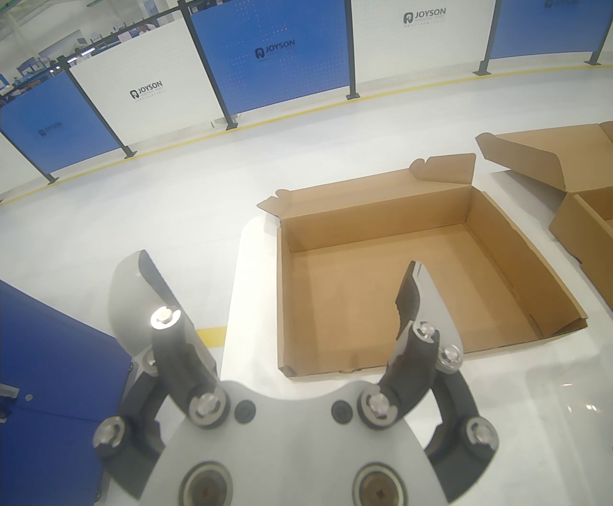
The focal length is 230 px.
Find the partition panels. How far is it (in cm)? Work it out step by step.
Location: (268, 58)
Endpoints: (208, 63), (346, 28)
Size in the image = √((346 - 208)² + (63 - 28)²) = 142 px
True size ≈ 148.2 cm
Depth = focal length × true size / size in the image = 230 × 148.2 / 142 = 240.0 cm
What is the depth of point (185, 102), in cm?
266.5
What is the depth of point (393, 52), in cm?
233.6
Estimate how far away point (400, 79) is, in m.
2.594
